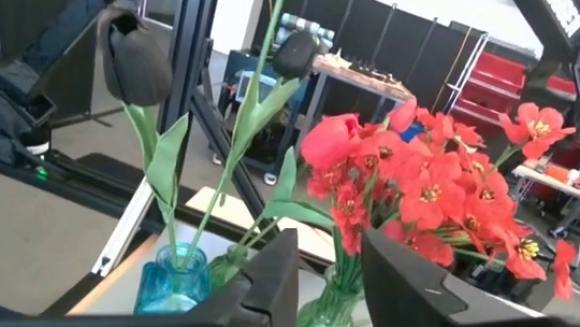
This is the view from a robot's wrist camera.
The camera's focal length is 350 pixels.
1. From the camera's angle, does the blue vase at column 173, row 280 head right if it's pushed at the green vase at column 329, row 323?
yes
2. If the blue vase at column 173, row 280 stays put and the green vase at column 329, row 323 is nudged so they touch, which way is the green vase at column 329, row 323 nudged, right or left, as the camera sees it?
left
